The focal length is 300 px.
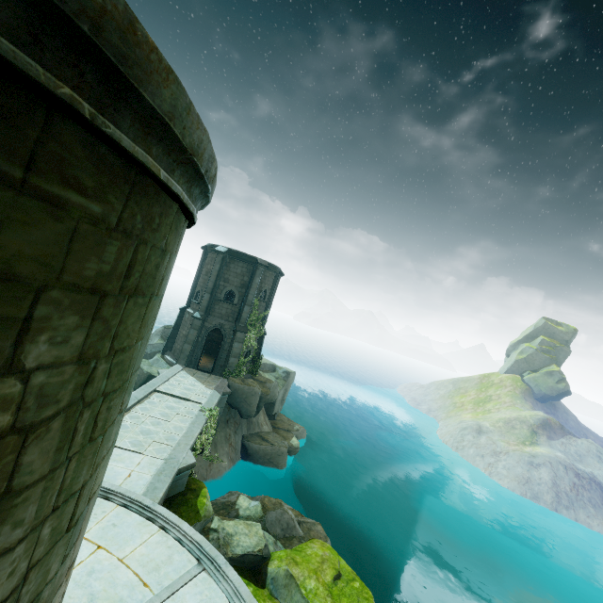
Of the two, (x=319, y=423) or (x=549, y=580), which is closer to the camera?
(x=549, y=580)

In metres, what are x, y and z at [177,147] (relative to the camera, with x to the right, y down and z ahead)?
(-0.78, -0.97, 1.90)

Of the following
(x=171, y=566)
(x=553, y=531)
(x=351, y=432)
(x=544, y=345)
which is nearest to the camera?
(x=171, y=566)

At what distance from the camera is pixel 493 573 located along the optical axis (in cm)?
2642

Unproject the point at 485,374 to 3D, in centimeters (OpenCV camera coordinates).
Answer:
(3910, 1550, 6400)

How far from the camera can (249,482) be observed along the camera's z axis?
21.9 meters

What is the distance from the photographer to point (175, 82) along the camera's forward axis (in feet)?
5.38

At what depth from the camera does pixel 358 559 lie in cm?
2541

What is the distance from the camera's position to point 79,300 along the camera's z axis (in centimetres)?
167

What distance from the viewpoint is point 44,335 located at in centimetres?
154

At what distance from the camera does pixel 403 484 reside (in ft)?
121

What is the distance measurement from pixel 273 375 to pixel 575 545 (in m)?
32.4

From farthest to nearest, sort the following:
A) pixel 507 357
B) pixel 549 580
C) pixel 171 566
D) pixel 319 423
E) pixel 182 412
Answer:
pixel 507 357
pixel 319 423
pixel 549 580
pixel 182 412
pixel 171 566

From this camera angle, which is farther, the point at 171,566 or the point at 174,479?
the point at 174,479

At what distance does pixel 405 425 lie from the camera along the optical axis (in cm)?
5675

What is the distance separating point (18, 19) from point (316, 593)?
14326 mm

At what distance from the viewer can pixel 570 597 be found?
80.2 feet

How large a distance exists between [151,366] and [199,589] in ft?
57.7

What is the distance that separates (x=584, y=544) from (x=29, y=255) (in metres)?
45.2

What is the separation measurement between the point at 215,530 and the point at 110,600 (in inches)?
211

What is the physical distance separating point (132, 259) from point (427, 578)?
37075 mm

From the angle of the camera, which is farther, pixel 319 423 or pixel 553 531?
pixel 319 423

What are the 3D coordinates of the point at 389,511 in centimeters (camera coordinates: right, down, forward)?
(966, 2299, 3306)
